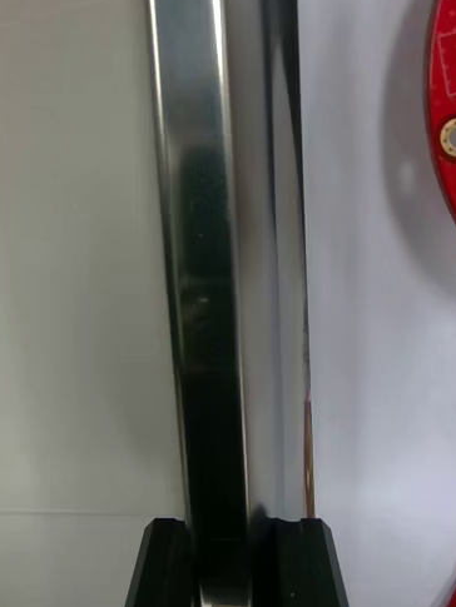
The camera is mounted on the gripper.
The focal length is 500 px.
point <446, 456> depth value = 11 cm
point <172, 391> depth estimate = 11 cm
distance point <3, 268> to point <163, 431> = 5 cm
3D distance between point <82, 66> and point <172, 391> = 7 cm
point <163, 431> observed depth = 11 cm
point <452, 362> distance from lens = 10 cm
